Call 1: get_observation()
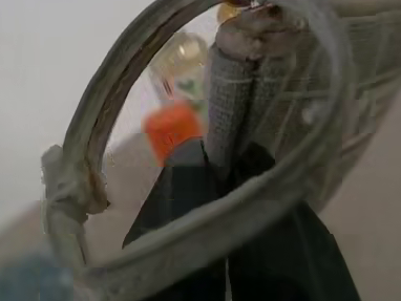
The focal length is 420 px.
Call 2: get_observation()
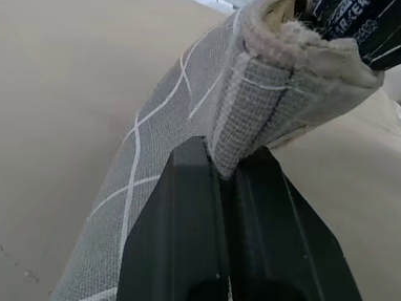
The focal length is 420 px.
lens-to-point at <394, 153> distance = 40.4 cm.
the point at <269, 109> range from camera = 6.7 cm.
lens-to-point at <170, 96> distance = 14.6 cm.
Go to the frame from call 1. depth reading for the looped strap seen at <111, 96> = 7.6 cm.
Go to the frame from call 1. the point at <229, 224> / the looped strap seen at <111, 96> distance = 3.1 cm.
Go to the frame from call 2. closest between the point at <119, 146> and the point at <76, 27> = The point at <119, 146>.
